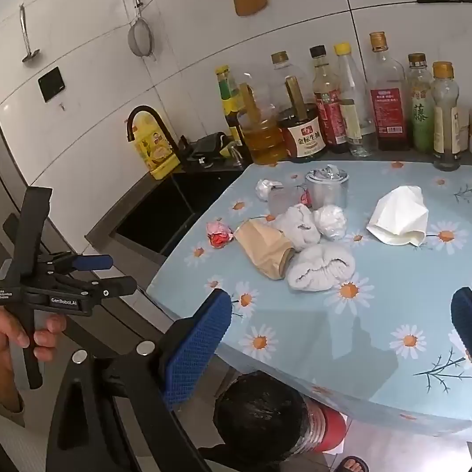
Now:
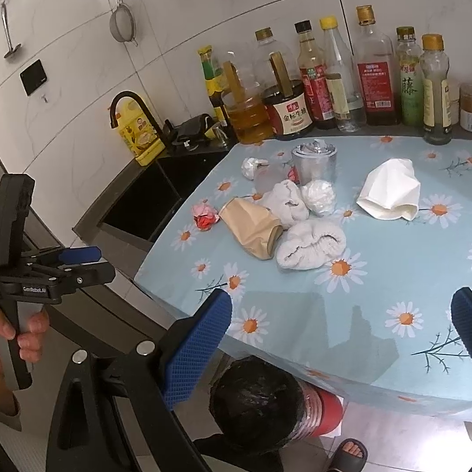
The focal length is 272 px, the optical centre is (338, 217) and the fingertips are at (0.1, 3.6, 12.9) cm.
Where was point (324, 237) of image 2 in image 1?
[334, 260]
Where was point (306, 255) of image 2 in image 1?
[317, 277]
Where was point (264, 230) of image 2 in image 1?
[277, 252]
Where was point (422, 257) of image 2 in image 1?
[428, 282]
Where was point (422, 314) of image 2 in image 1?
[425, 336]
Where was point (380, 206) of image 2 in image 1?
[389, 232]
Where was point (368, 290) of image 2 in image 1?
[374, 313]
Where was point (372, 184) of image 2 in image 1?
[382, 210]
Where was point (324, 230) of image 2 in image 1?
[334, 254]
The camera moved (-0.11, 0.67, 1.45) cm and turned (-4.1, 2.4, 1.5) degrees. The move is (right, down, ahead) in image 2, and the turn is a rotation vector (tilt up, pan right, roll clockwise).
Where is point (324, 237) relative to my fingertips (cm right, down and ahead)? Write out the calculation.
Same point in image 1: (334, 260)
Lens distortion: small
Without the rotation = (334, 260) rotated by (4.1, -2.4, -1.5) degrees = (324, 241)
Parallax in y = 241 - 237 = 4 px, too small to triangulate
Depth ≈ 33.1 cm
Right of the camera = (x - centre x) × depth / focal length = (324 - 338) × 33.1 / 272 = -1.7 cm
Down from the camera = (y - centre y) × depth / focal length = (237 - 217) × 33.1 / 272 = 2.4 cm
From the fingertips = (right, down, depth) - fingertips = (-1.7, 2.4, 33.1) - (0.1, 3.6, 12.9) = (-1.8, -1.2, 20.2) cm
Would closing now pinch that exact spot? no
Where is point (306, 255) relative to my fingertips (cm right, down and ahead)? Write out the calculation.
Same point in image 1: (317, 277)
Lens distortion: small
Without the rotation = (317, 277) rotated by (4.1, -2.4, -1.5) degrees = (307, 258)
Parallax in y = 258 - 255 = 3 px, too small to triangulate
Depth ≈ 32.4 cm
Right of the camera = (x - centre x) × depth / focal length = (306 - 338) × 32.4 / 272 = -3.8 cm
Down from the camera = (y - centre y) × depth / focal length = (255 - 217) × 32.4 / 272 = 4.5 cm
From the fingertips = (right, down, depth) - fingertips = (-3.8, 4.5, 32.4) - (0.1, 3.6, 12.9) = (-3.9, 0.9, 19.5) cm
Would closing now pinch that exact spot? no
